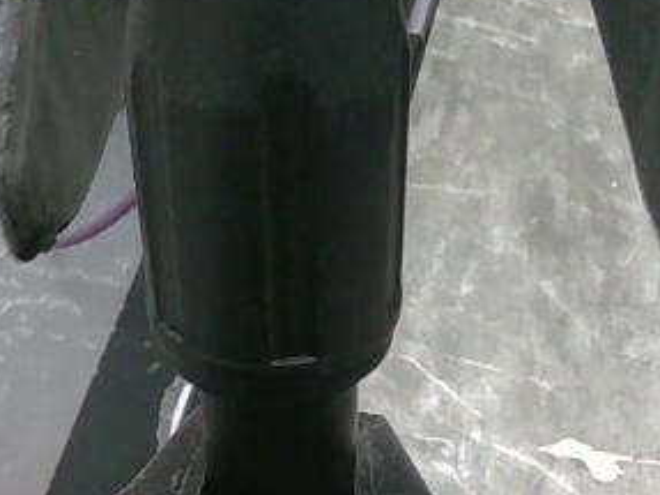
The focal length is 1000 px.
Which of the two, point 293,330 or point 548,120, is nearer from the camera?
point 293,330

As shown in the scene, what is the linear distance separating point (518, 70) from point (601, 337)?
18.4 cm

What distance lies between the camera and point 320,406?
0.331ft

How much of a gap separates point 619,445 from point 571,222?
12.3 centimetres

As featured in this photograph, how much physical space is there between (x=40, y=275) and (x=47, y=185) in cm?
46.8

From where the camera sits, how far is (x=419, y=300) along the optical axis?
0.491m

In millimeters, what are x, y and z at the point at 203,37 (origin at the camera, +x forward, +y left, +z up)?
(82, 10, 17)

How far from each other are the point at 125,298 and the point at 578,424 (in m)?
0.244

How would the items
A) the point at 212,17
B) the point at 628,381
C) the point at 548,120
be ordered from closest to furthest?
1. the point at 212,17
2. the point at 628,381
3. the point at 548,120

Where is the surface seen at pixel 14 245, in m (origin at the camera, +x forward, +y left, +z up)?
(0.107, 0.034, 0.000)

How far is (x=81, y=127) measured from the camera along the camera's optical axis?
0.392 ft

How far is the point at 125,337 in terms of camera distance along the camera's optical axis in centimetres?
51.5

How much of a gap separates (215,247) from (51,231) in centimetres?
2.9

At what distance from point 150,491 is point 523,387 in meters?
0.362

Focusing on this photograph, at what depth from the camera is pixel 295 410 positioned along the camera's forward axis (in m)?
0.100

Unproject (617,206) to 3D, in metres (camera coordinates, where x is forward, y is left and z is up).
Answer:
(0.497, -0.142, 0.020)

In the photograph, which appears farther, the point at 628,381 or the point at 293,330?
the point at 628,381

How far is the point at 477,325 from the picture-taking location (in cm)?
47.4

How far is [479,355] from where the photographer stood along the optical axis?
464mm

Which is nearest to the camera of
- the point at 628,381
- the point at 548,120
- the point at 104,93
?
the point at 104,93

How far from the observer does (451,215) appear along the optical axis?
51.9 cm

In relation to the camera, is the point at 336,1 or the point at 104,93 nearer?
the point at 336,1

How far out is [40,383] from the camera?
1.676ft
